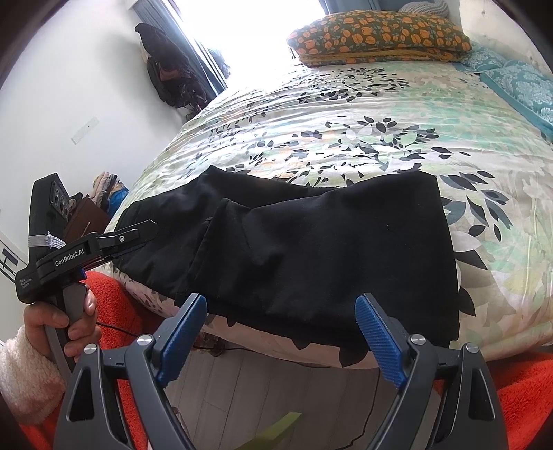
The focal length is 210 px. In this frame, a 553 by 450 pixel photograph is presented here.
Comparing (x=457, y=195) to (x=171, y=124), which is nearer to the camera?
(x=457, y=195)

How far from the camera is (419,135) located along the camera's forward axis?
0.300 m

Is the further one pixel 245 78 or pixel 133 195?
pixel 245 78

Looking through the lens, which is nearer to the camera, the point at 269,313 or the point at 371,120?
the point at 269,313

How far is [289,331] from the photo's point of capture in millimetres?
183

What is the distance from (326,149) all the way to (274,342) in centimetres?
32.1

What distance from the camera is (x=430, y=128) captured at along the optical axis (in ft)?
0.990

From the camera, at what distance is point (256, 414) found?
0.508 metres

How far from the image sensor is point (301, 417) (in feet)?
1.514

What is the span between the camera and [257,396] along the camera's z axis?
546mm

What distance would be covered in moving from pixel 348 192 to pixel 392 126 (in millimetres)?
261

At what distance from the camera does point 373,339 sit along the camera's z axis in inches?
3.43

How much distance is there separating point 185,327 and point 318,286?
120mm

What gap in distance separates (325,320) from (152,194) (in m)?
0.636

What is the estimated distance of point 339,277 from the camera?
17.4 centimetres

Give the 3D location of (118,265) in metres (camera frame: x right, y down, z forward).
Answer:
(-0.349, 0.058, 0.362)

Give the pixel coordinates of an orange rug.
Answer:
[518, 398]

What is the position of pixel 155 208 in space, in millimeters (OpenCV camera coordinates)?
(-257, -62, 382)
